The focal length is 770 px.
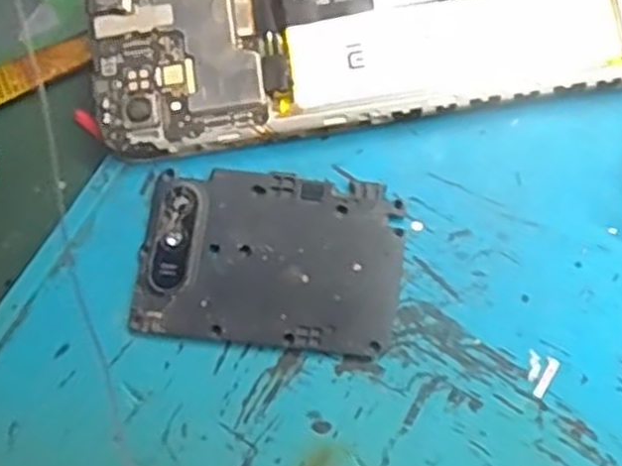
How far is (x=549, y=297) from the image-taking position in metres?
0.20

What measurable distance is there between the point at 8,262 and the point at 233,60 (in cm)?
8.0

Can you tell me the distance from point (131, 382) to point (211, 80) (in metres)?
0.08

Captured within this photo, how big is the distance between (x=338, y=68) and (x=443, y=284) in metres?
0.06

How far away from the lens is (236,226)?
0.21 metres

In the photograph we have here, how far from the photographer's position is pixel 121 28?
8.43 inches

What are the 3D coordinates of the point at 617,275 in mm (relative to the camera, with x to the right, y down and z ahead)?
(81, 12, 200)

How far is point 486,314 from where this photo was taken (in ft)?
0.67

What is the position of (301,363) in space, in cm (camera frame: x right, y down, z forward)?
(-0.2, 3.3, 20.8)

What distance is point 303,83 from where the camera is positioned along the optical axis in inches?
8.07

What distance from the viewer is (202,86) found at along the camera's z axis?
8.24 inches

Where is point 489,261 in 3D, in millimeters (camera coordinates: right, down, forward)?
(48, 8, 205)

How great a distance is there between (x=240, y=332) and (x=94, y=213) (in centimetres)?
5.1

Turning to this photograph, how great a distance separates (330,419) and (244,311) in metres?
0.04

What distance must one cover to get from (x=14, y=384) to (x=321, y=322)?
0.08 m

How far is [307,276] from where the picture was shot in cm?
20.7

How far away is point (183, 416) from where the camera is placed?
0.21 m

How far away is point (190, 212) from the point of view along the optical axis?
8.30 inches
